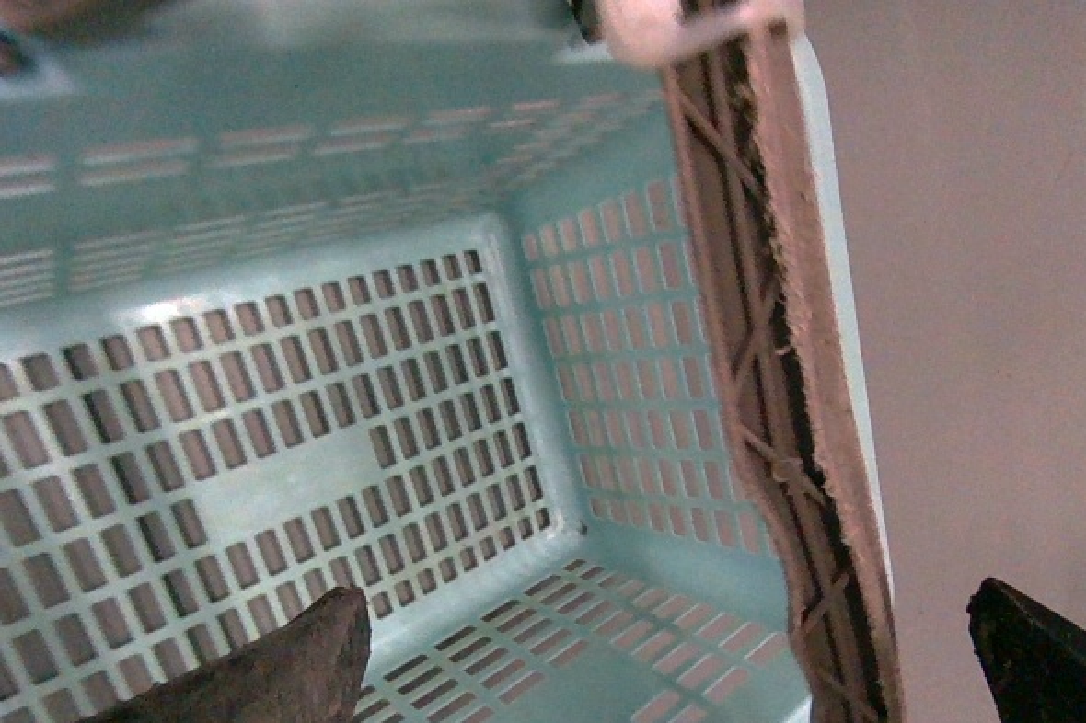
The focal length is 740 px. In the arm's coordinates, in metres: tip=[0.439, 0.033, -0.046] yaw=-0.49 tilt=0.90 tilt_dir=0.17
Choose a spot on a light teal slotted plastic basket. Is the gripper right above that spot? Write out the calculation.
Light teal slotted plastic basket: pixel (626, 332)
Going straight down, the gripper lands at: (109, 470)
Gap right in the picture ≈ 0.199 m
Gap up in the picture ≈ 0.072 m
Picture right, in the arm's axes = (cos(yaw), sin(yaw)) = (cos(-0.49), sin(-0.49)) = (0.882, -0.471)
Picture up, in the arm's axes = (-sin(yaw), cos(yaw)) = (0.471, 0.882)
Move = gap right × picture right + gap up × picture up = 0.199 × (0.882, -0.471) + 0.072 × (0.471, 0.882) = (0.209, -0.030) m
Goal = tip + move = (0.439, 0.033) + (0.209, -0.030) = (0.648, 0.003) m
Length of the move = √(0.209² + (-0.030)²) = 0.211 m
Lined up (within 0.02 m)? 0.211 ≥ 0.02, so no
